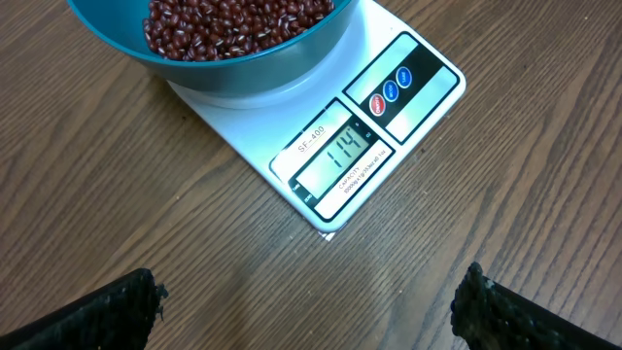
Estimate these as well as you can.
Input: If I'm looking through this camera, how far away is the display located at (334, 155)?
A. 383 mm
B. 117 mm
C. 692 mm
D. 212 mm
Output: D
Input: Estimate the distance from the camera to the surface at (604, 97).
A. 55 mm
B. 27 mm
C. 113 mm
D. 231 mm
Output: D
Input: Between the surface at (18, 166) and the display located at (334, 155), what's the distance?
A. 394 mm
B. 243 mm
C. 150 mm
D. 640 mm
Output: B
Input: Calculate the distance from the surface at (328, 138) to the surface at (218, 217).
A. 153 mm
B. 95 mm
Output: B
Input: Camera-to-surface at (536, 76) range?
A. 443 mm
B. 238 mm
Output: B
